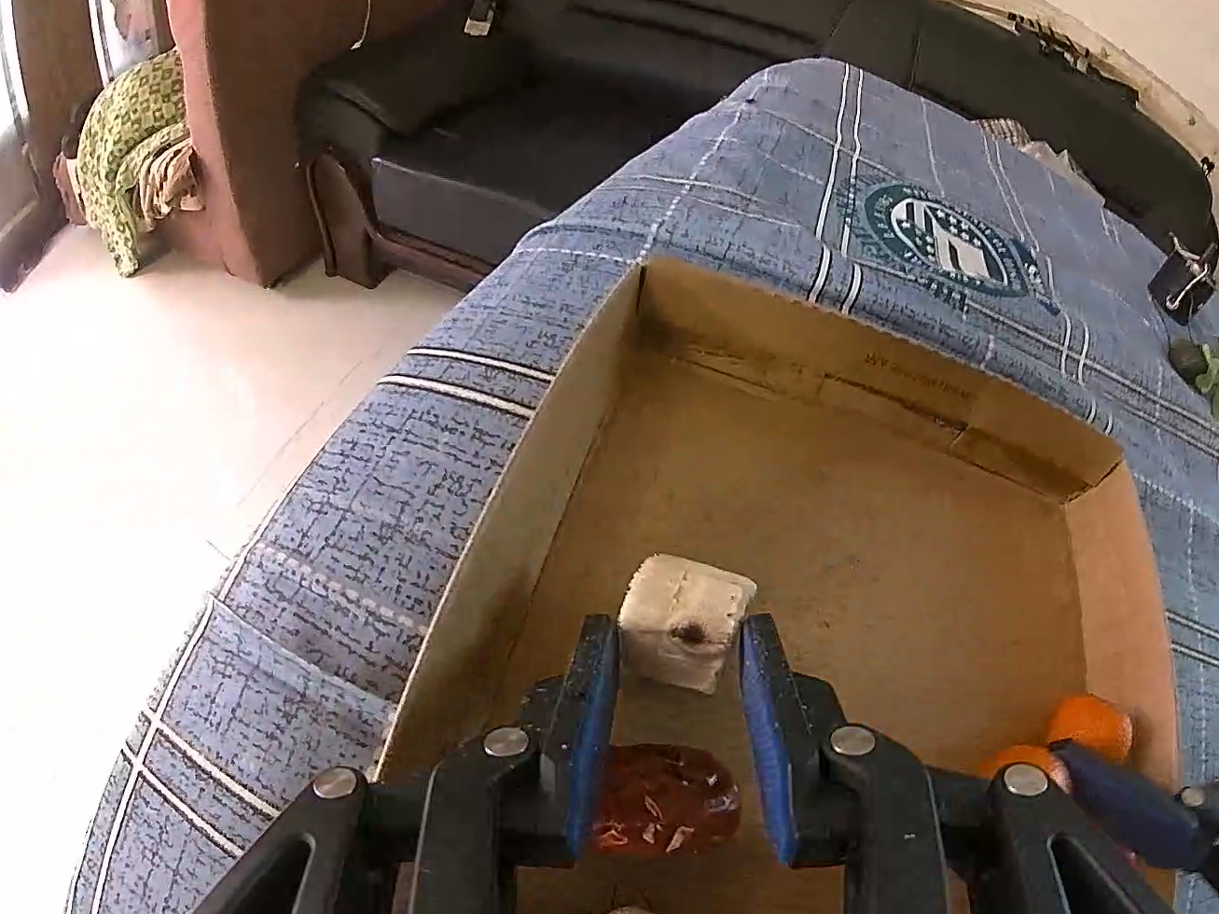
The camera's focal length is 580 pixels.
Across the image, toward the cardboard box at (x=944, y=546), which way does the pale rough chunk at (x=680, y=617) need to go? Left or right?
Right.

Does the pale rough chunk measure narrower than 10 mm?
No.

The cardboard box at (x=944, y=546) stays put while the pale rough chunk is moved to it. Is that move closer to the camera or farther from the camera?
Farther.

